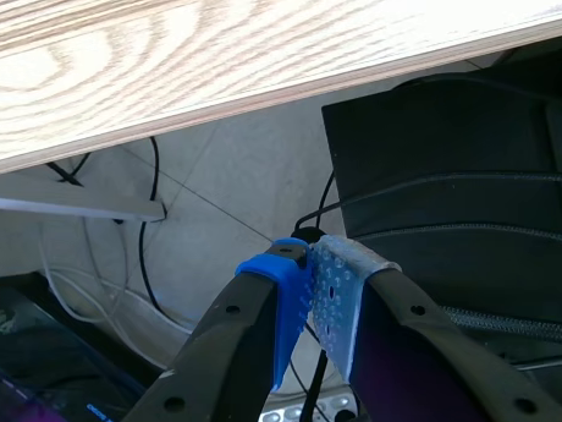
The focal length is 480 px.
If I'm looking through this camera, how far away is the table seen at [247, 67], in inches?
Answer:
The depth is 6.2 in.
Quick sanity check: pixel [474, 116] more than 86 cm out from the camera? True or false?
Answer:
False
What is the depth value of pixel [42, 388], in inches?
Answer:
It's about 28.4 in away.
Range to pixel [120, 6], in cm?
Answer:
Around 16.3 cm.
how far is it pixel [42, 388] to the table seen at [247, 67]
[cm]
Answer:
Close to 74.2 cm.
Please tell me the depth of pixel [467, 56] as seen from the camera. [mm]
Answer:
Depth: 157 mm.
